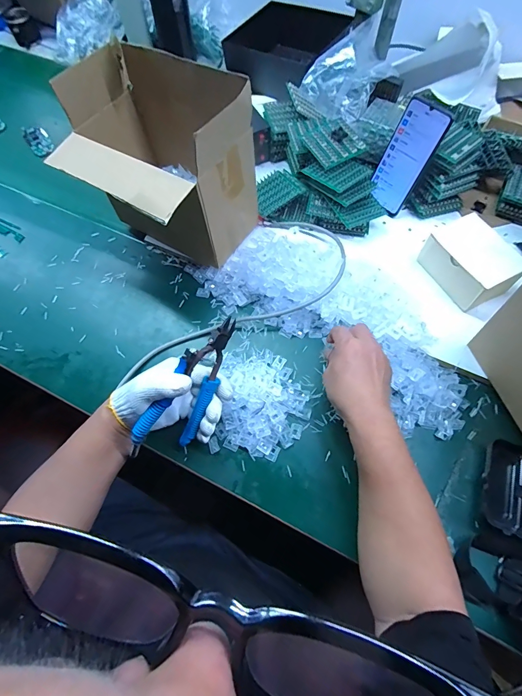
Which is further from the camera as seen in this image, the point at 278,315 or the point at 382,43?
the point at 382,43

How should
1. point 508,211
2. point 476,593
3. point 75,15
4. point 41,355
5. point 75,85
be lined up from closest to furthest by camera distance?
1. point 476,593
2. point 75,85
3. point 41,355
4. point 508,211
5. point 75,15

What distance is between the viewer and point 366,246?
1.974 feet

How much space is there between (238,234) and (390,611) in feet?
1.794

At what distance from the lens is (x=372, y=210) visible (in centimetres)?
59.7

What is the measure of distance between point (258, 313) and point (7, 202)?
55.2cm

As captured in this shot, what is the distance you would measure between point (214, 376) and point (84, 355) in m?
0.238

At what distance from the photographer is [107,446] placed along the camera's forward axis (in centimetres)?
44.7

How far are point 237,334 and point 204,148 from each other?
0.259 meters

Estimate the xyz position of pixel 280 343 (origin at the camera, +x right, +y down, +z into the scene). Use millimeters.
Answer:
(31, -7, 550)

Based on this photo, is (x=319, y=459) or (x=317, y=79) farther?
(x=317, y=79)

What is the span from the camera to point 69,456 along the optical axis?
43.6cm

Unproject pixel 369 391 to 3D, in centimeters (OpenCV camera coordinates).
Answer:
(13.0, 5.2, 42.0)

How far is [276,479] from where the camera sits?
1.552ft

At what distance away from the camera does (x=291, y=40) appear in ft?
2.807

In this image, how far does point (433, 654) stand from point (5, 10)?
1.585m

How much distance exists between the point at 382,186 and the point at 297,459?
0.487 m

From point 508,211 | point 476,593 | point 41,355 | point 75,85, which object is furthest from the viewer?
point 508,211

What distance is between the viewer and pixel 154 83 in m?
0.532

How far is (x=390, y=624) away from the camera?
358 mm

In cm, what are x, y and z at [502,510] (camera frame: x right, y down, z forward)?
(30.2, 20.3, 44.1)

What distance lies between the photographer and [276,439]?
486mm
